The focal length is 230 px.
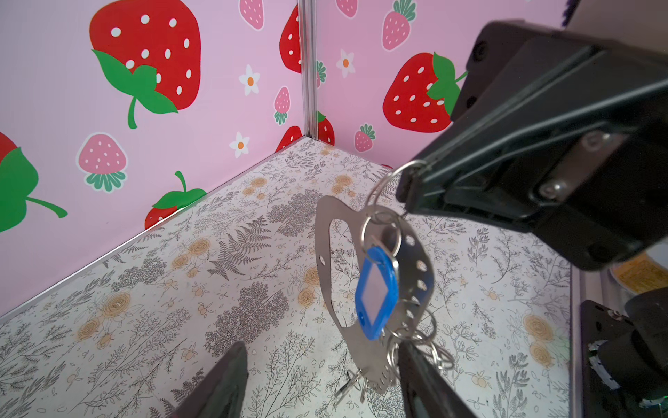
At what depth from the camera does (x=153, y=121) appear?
455mm

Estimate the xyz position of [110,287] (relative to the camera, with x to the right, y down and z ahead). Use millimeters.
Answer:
(-370, 109, 404)

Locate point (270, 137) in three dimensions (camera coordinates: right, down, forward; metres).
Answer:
(-0.162, -0.230, 0.703)

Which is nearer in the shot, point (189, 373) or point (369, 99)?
point (189, 373)

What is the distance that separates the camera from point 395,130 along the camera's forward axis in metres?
0.649

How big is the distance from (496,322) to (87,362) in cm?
60.6

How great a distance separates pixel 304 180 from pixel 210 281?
320 millimetres

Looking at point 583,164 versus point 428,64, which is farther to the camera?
point 428,64

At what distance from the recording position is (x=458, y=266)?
0.436 metres

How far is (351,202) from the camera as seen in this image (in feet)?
1.825

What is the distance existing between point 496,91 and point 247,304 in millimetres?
395

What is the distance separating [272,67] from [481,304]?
2.250ft

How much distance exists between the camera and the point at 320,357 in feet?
1.089

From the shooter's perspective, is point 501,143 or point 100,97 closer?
point 501,143

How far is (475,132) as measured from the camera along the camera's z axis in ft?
0.254

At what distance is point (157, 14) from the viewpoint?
39.9 centimetres

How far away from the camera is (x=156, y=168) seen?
1.605 ft

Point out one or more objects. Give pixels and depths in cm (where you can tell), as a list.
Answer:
- blue key tag (376, 293)
- small silvery key (348, 385): 30.2 cm
- keyring (323, 253)
